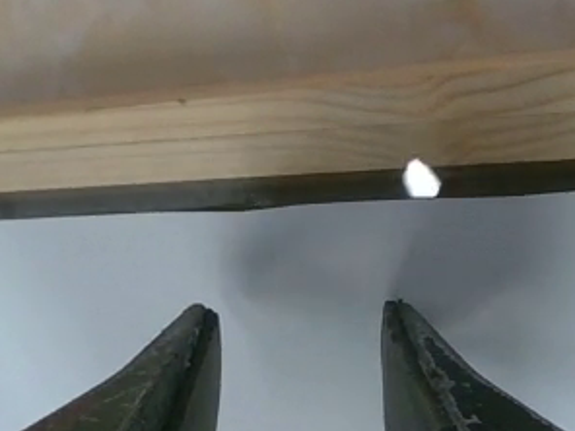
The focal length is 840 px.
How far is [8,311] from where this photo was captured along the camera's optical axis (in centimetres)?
18.6

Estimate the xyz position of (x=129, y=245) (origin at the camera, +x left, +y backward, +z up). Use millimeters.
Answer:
(31, -168, -6)

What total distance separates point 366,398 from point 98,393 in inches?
3.10

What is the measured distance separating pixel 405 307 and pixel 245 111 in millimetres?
42

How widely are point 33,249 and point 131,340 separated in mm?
28

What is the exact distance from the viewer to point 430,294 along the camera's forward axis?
0.150m

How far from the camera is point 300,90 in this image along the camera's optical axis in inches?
5.37

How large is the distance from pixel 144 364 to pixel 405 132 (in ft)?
0.176

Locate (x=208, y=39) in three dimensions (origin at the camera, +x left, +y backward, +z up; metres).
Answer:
(0.015, -0.162, 0.034)

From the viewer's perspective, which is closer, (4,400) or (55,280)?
(55,280)

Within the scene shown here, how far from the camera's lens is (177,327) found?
130 mm

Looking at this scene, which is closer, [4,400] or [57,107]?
[57,107]

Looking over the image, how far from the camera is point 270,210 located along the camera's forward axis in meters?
0.153

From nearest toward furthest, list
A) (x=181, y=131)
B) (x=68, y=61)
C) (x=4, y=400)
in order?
(x=181, y=131), (x=68, y=61), (x=4, y=400)

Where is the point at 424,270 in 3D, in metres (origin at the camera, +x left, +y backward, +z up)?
(-0.024, -0.148, -0.010)

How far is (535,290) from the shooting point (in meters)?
0.142

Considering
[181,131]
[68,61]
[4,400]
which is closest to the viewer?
[181,131]

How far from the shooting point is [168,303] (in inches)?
6.77

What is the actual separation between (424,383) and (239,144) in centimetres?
5.8

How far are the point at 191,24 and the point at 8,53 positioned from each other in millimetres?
44

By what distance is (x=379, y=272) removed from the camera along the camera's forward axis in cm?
15.2

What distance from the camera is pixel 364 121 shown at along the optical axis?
134 mm

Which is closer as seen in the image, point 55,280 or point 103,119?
point 103,119
